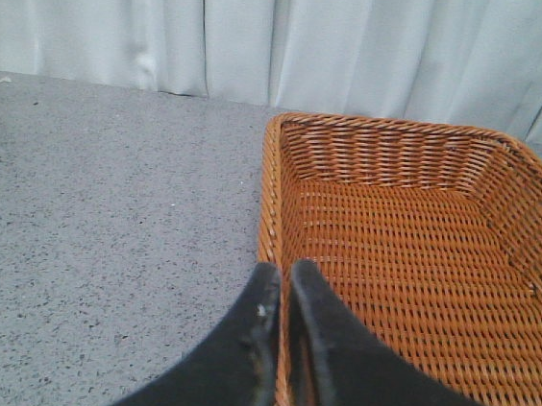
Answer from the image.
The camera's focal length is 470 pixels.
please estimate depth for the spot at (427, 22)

The z-distance from the camera to the spot at (427, 22) is 0.549m.

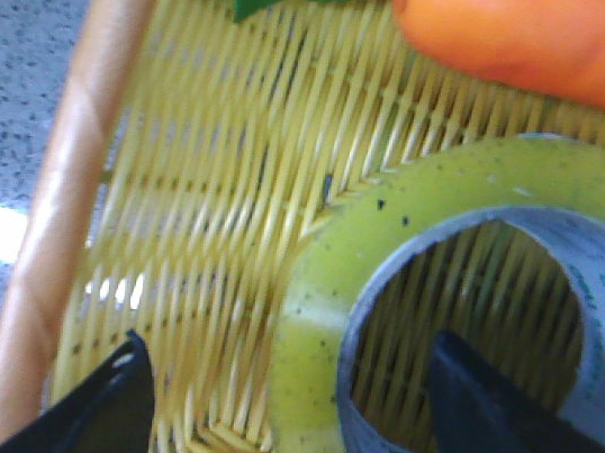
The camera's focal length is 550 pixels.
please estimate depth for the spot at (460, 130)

The z-distance from the camera to the spot at (460, 130) is 0.176m.

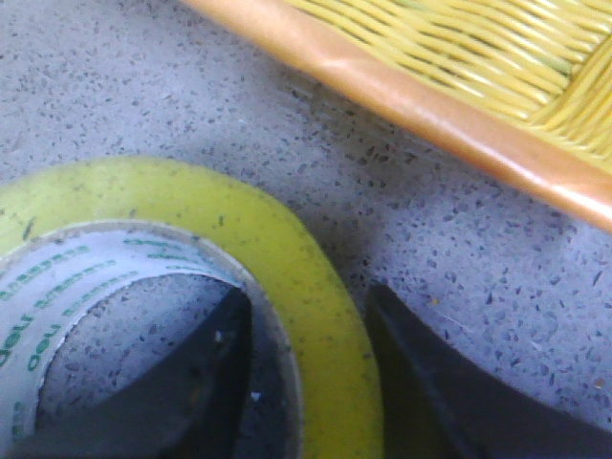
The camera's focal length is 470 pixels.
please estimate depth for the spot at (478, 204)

The z-distance from the camera to the spot at (478, 204) is 0.143m.

